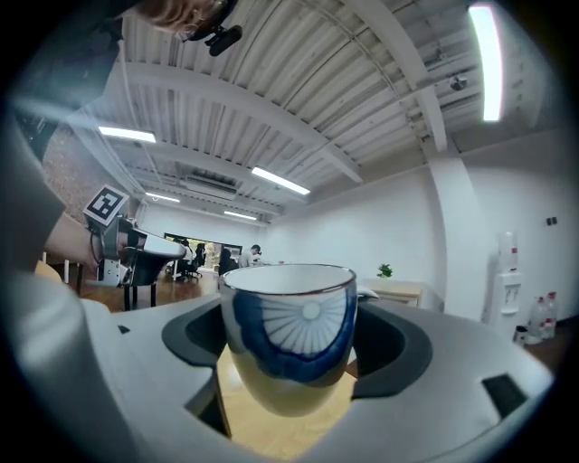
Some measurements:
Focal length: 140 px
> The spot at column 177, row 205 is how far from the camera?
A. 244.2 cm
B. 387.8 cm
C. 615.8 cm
B. 387.8 cm
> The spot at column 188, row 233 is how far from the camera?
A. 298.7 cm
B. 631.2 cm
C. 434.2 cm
C. 434.2 cm
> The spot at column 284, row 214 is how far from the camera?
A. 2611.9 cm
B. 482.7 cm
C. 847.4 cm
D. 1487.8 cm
B. 482.7 cm
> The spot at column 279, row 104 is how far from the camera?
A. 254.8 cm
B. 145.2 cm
B. 145.2 cm
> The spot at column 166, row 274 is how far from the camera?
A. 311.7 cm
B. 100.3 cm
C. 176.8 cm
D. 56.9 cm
A. 311.7 cm
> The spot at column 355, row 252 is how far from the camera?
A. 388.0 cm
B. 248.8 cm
B. 248.8 cm
